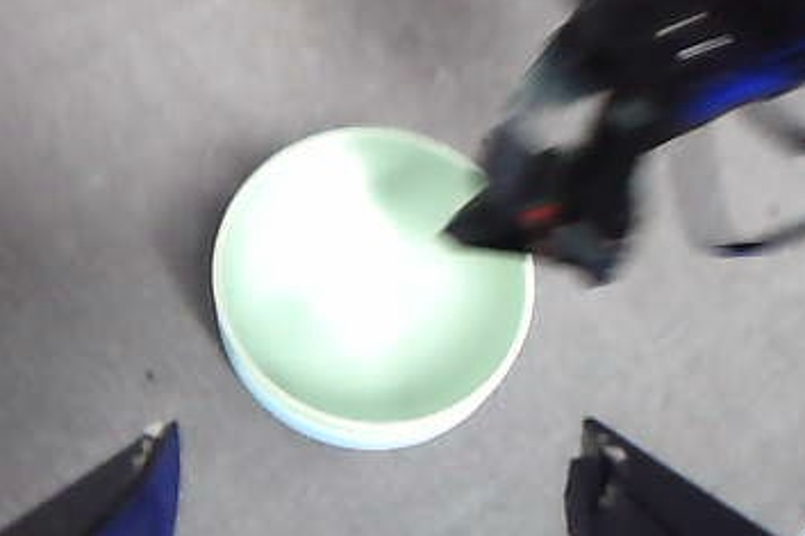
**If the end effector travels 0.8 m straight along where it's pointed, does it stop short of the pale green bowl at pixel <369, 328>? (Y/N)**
N

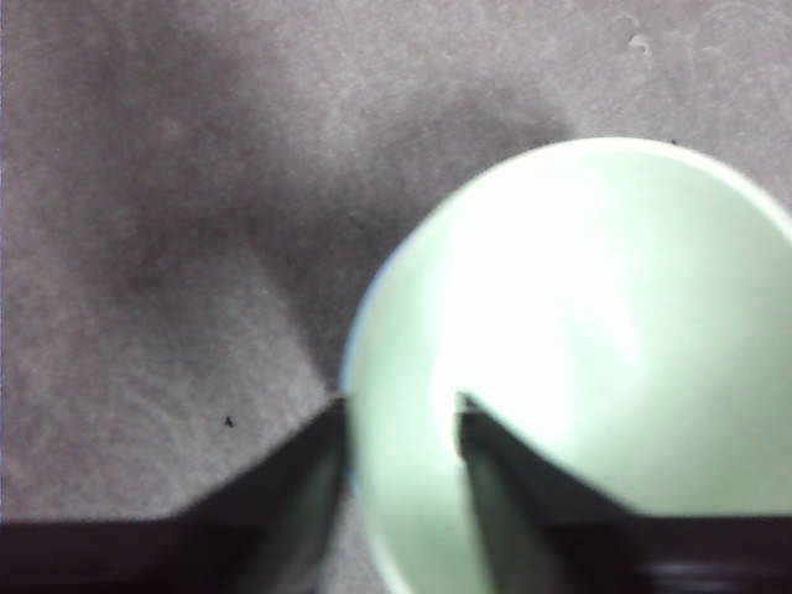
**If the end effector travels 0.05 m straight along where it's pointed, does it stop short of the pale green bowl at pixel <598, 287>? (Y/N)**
Y

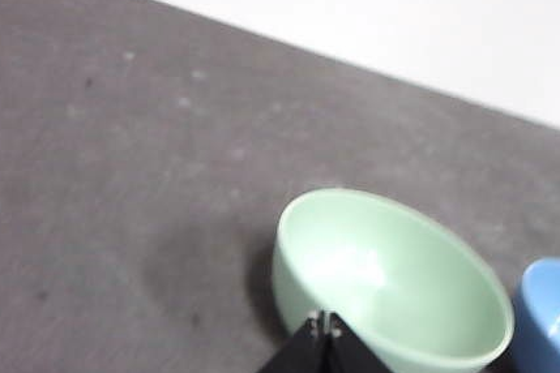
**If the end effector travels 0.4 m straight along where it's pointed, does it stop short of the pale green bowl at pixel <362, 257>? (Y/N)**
N

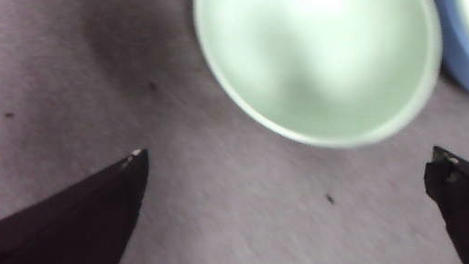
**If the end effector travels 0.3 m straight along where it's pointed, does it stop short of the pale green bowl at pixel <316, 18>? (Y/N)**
N

